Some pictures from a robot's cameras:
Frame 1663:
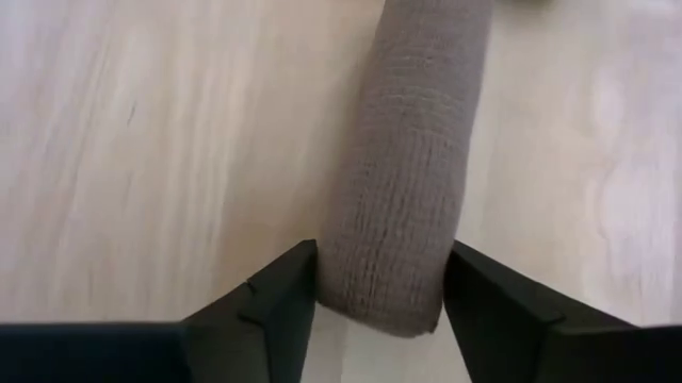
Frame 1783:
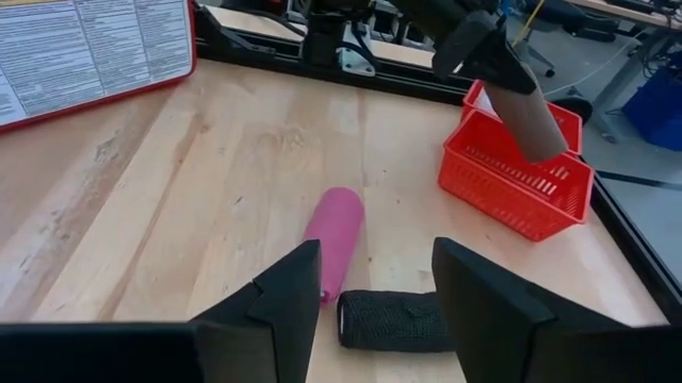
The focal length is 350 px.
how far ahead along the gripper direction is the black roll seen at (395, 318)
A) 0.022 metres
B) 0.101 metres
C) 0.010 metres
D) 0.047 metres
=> B) 0.101 metres
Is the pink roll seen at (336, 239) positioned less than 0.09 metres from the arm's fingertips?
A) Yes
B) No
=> B) No
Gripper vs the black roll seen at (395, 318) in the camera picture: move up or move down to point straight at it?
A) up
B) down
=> B) down
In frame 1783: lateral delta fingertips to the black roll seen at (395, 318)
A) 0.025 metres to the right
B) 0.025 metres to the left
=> A) 0.025 metres to the right
